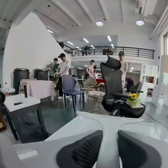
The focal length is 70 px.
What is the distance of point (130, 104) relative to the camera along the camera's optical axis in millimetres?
828

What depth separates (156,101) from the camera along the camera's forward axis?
6.017 feet

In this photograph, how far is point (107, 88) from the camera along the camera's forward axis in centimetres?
96.3

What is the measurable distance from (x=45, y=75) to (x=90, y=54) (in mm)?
4584

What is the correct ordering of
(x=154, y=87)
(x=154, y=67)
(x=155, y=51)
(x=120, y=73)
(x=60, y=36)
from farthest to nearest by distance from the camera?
(x=60, y=36), (x=155, y=51), (x=154, y=67), (x=154, y=87), (x=120, y=73)

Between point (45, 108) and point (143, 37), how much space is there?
24.411 ft

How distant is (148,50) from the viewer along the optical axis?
426.0 cm

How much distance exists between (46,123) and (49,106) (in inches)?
34.63

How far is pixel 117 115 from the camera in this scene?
437 mm

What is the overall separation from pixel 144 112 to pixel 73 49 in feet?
25.019

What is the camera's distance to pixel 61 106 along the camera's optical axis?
2106 mm

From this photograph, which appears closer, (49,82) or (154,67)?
(49,82)

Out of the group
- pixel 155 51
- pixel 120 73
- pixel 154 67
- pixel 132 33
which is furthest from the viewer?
pixel 132 33

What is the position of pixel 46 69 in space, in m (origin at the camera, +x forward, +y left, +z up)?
(4.031, 1.969, 0.766)

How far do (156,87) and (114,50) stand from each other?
4.593m

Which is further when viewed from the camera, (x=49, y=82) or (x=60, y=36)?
(x=60, y=36)

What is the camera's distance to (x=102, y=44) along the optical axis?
6.148m

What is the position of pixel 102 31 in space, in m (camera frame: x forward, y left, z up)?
(5.624, -1.243, 4.475)

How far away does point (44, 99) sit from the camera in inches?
99.85

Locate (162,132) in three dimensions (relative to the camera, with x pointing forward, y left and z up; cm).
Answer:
(65.2, -130.5, -85.5)

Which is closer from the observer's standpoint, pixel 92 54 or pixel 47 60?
pixel 47 60

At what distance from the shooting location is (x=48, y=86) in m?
1.944

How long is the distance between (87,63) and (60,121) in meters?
5.984
